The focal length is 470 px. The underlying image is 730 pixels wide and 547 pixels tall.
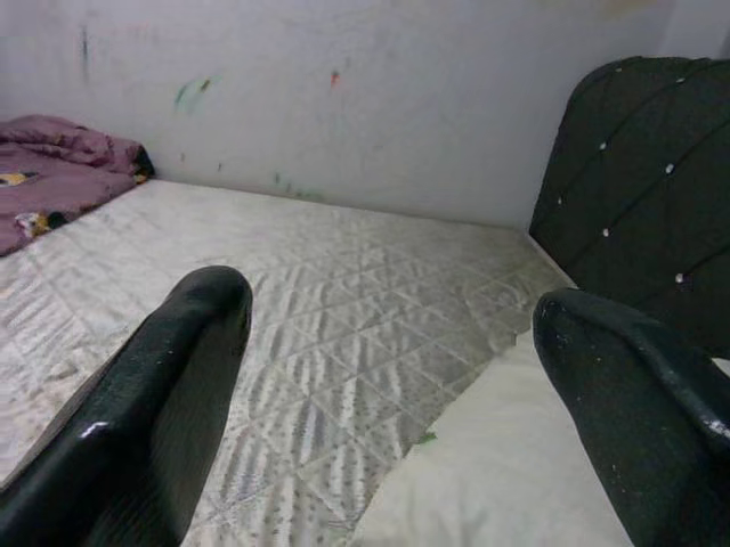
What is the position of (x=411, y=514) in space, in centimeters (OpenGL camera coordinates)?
(4.3, -22.9, -43.2)

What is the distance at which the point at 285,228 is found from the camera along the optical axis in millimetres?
1278

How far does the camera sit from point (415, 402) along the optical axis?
2.361ft

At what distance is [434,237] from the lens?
138.1 centimetres

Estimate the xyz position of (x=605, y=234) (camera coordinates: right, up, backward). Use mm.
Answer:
(579, 91, -1112)

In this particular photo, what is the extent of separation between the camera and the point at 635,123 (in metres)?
1.05

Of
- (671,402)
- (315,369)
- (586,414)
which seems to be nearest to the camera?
(671,402)

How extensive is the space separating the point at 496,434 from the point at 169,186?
131.4cm

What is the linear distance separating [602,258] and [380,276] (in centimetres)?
54.1

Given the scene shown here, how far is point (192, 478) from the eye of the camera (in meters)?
0.07

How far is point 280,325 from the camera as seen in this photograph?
85.2cm

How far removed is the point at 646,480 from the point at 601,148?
1287 millimetres

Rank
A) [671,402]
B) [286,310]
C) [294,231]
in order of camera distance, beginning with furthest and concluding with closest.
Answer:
[294,231]
[286,310]
[671,402]

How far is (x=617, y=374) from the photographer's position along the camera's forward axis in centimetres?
7.5

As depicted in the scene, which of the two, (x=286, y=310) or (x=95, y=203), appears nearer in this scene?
(x=286, y=310)

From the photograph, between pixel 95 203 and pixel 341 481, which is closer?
pixel 341 481

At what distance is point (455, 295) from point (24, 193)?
3.607 feet

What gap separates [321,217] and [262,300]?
53.3 cm

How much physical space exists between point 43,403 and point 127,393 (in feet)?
2.28

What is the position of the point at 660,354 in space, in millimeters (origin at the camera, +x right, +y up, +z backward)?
(44, -12, -68)

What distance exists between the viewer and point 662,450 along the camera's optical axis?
0.07m

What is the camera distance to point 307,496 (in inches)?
21.38

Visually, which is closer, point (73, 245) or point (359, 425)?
point (359, 425)
